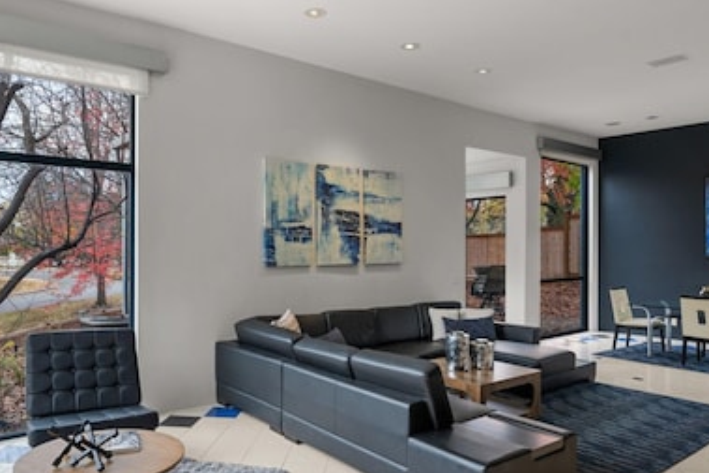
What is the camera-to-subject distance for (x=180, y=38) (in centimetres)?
465

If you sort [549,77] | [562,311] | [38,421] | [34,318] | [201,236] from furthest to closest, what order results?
[562,311] → [549,77] → [201,236] → [34,318] → [38,421]

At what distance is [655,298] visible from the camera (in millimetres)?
8886

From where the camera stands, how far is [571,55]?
5.41m

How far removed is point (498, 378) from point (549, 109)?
4509 millimetres

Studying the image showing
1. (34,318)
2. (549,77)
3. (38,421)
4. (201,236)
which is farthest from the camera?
(549,77)

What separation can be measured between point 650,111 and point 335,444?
21.5 feet

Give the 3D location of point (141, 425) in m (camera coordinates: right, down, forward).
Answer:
(-1.34, 1.18, 3.35)

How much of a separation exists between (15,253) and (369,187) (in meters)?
3.56

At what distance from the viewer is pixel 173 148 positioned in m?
4.59

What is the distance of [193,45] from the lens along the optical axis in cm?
473

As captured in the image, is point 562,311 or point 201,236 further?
point 562,311

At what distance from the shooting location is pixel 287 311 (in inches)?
212

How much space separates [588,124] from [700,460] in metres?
5.71

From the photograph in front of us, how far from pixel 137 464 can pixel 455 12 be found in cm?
385

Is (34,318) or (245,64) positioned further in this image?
(245,64)

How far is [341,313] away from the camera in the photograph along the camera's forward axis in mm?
5487

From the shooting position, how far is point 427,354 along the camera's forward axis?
5.38 m

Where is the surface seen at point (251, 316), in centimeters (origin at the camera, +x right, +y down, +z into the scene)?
(-99, 76, 515)

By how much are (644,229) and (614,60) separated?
4219 millimetres

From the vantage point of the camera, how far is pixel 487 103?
7.29 meters

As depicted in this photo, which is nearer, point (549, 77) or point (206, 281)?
point (206, 281)

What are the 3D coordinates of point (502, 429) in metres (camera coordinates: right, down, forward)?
(0.85, 1.13, 3.29)
